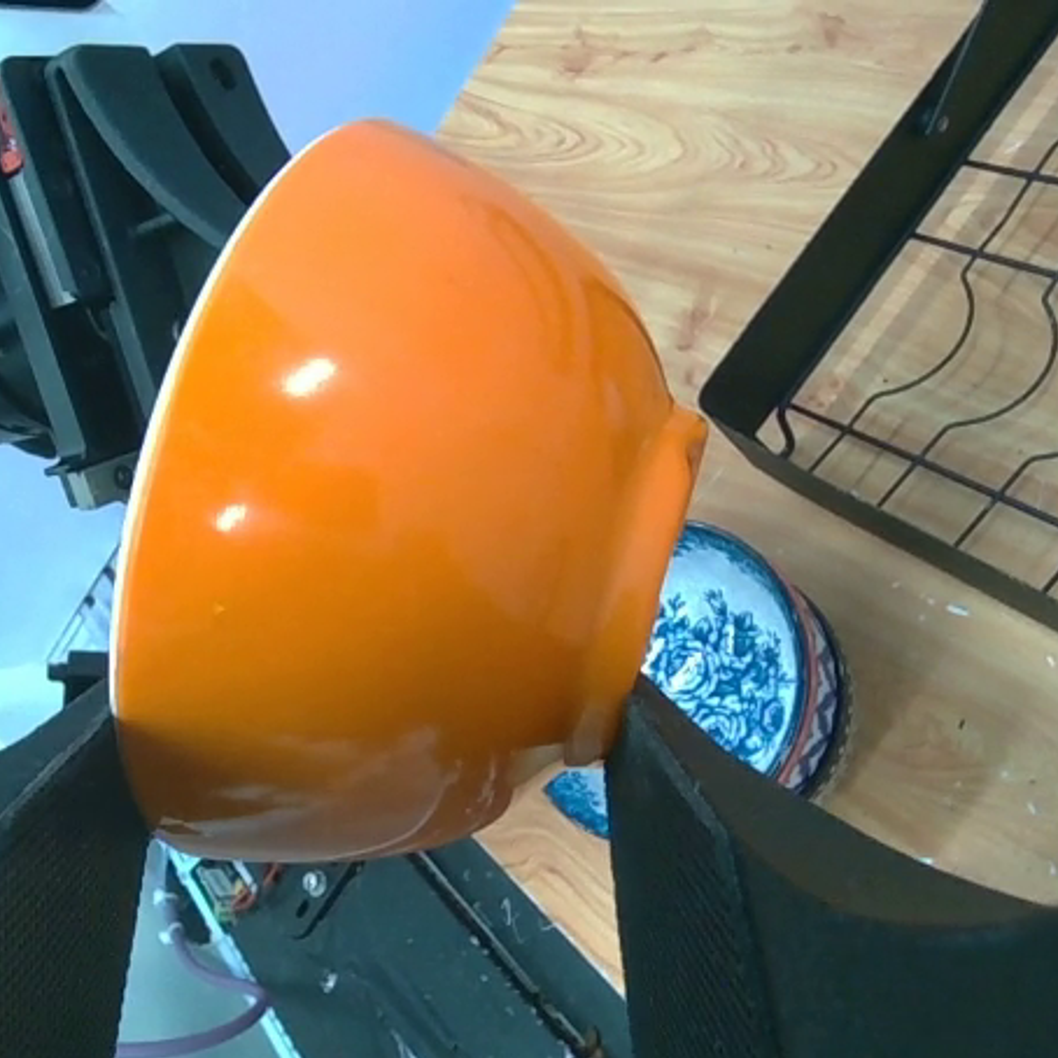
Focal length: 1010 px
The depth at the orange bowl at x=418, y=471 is 4 inches.
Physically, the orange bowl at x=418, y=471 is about 4 inches in length.
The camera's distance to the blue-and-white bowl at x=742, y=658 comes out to 15 inches.
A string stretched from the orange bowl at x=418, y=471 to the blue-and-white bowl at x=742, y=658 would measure 12 inches.
